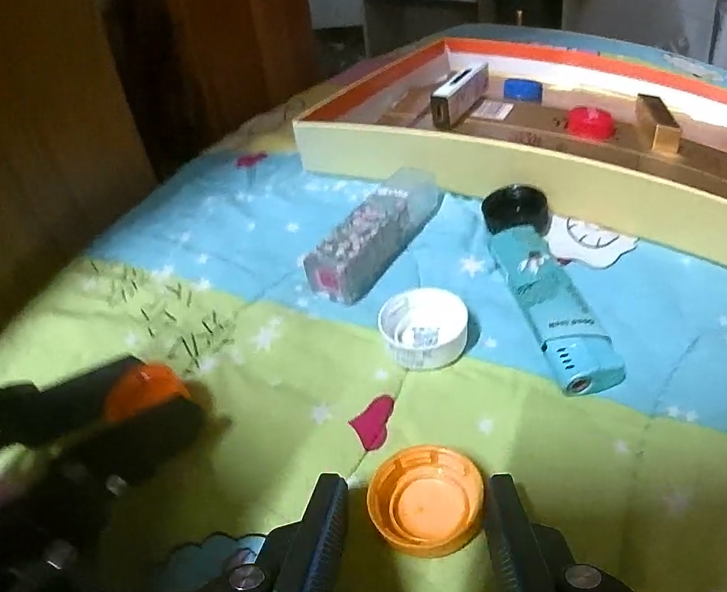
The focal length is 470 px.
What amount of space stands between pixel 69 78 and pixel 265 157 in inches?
5.88

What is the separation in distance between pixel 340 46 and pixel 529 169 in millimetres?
2119

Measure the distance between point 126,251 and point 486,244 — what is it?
19.5cm

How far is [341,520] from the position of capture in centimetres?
10.5

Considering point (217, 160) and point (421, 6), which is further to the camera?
point (421, 6)

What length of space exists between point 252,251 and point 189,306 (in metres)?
0.041

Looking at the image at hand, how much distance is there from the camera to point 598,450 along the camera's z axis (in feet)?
0.400

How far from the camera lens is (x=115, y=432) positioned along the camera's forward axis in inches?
4.60

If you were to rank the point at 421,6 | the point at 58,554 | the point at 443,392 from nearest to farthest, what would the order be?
the point at 58,554 → the point at 443,392 → the point at 421,6

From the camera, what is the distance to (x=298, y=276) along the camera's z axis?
0.665 ft

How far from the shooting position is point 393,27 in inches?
73.87

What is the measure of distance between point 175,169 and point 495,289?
0.877 feet

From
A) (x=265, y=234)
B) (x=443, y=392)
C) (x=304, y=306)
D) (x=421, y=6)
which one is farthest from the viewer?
(x=421, y=6)

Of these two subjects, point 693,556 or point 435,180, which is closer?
point 693,556

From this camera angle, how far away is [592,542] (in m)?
0.102

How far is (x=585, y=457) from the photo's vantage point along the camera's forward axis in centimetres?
12.1

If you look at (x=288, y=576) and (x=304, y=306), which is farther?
(x=304, y=306)

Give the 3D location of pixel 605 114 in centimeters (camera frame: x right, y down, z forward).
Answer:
(15.0, -12.3, 26.0)

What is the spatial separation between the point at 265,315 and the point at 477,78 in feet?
0.770

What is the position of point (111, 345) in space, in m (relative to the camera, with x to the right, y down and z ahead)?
(-0.114, 0.018, 0.190)

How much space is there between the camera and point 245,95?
0.369 m

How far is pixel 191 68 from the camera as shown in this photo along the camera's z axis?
32.2 centimetres

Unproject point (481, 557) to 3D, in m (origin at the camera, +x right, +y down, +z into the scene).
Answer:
(0.030, 0.067, 0.106)
